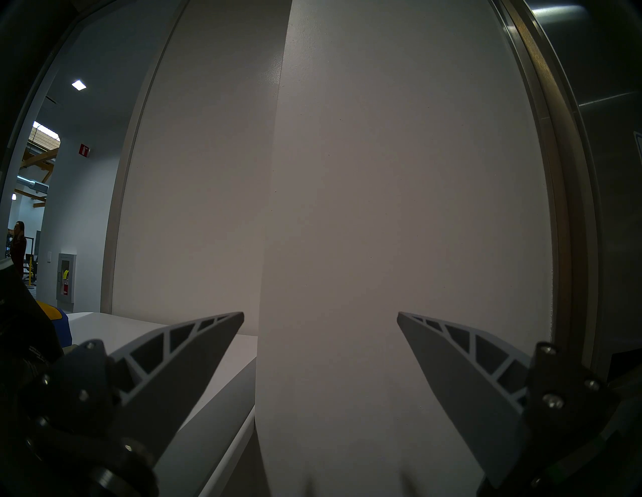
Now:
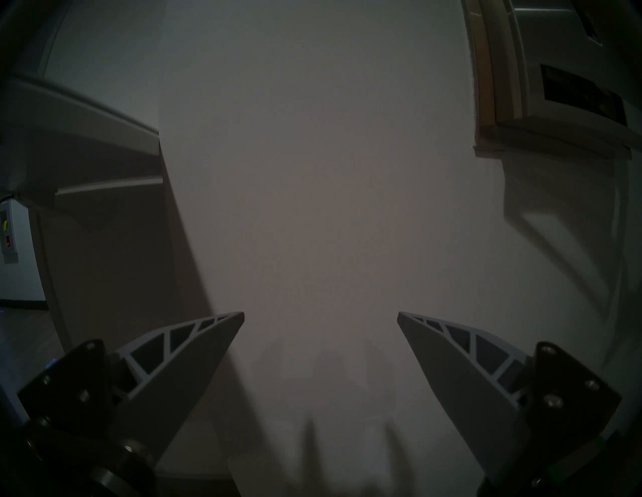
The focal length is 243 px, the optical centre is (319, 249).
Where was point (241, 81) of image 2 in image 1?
[332, 380]
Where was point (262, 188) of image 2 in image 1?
[341, 467]
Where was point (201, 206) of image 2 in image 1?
[286, 474]
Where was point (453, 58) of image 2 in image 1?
[534, 335]
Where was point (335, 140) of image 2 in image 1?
[412, 432]
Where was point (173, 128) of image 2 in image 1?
[267, 412]
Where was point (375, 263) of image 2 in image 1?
out of view
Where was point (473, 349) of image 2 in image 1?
on the gripper
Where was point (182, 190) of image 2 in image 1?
[271, 460]
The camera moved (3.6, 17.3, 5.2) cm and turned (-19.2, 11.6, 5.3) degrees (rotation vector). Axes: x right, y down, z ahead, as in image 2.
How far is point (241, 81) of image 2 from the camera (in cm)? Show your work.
In image 1: (332, 380)
Lens distortion: too large to triangulate
Estimated depth ≈ 17.6 cm
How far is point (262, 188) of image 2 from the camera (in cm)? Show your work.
In image 1: (341, 467)
Lens distortion: too large to triangulate
Estimated depth ≈ 19.6 cm
